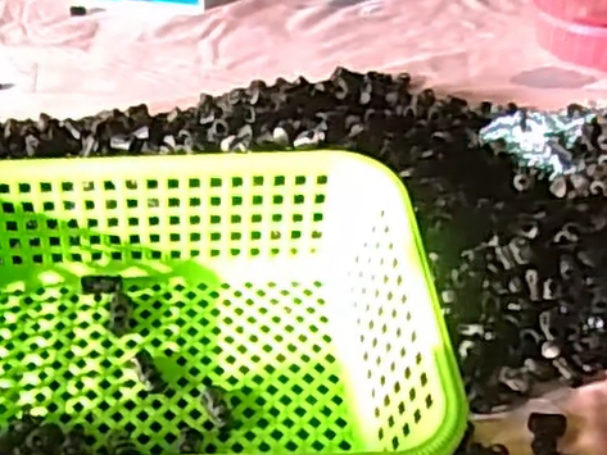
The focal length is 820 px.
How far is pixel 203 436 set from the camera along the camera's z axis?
1.473ft

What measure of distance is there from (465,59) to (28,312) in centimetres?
56.8

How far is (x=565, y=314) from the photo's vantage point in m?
0.55

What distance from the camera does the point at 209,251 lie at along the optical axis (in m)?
0.54

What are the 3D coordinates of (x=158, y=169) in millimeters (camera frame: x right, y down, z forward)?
(-91, -36, 504)

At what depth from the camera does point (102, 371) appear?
1.566ft

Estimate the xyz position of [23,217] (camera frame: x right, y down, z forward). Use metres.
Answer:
(-0.178, -0.007, 0.502)

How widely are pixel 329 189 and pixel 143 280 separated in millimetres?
134

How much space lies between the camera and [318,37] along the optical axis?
94.5cm

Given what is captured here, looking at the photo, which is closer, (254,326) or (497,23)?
(254,326)

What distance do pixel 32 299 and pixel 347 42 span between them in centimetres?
53.7

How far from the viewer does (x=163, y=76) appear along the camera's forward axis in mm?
870

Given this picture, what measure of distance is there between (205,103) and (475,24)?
0.44m

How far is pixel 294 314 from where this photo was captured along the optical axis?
0.52 m

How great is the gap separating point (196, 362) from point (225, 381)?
0.02 metres

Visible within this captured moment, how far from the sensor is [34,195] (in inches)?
19.48

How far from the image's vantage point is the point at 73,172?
495 millimetres

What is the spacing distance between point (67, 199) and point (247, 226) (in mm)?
115

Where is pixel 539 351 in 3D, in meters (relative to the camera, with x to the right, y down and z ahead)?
(0.146, 0.080, 0.538)
